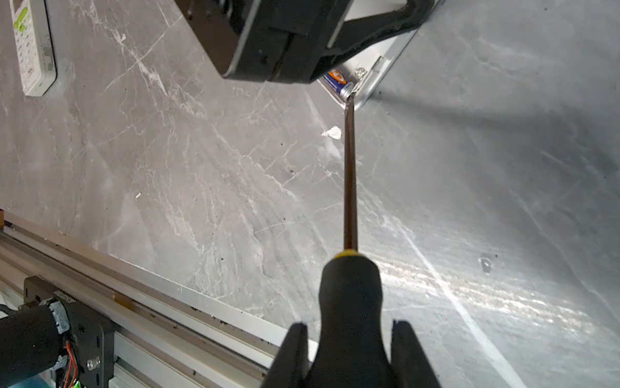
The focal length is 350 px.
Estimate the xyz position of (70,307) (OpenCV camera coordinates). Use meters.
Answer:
(-0.251, 0.108, 0.421)

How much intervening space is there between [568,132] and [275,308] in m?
0.20

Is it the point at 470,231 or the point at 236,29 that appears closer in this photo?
the point at 236,29

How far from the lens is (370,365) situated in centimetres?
7.7

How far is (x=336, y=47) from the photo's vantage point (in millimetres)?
123

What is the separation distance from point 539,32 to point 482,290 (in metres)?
0.11

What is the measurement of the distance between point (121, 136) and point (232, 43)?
29.6 cm

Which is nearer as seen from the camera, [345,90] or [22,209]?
[345,90]

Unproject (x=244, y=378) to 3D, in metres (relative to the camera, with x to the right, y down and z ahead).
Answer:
(-0.046, 0.124, 0.282)

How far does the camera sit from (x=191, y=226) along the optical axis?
295 mm

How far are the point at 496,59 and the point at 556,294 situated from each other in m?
0.10

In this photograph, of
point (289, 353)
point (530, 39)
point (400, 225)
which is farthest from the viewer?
point (400, 225)

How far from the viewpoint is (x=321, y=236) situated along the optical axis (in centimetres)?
21.8

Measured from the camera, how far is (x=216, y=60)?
0.331 ft

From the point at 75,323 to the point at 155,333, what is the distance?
125 mm

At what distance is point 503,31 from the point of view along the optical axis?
14.1 cm

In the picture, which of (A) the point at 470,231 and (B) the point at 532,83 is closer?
(B) the point at 532,83

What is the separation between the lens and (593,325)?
13.8cm

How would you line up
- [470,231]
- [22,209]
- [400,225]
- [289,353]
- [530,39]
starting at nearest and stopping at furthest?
[289,353], [530,39], [470,231], [400,225], [22,209]

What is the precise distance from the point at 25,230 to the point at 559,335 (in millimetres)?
670

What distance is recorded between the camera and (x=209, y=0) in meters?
0.10

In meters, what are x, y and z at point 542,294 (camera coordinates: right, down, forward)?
(0.102, 0.040, 0.148)

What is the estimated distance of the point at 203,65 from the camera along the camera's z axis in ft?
0.88
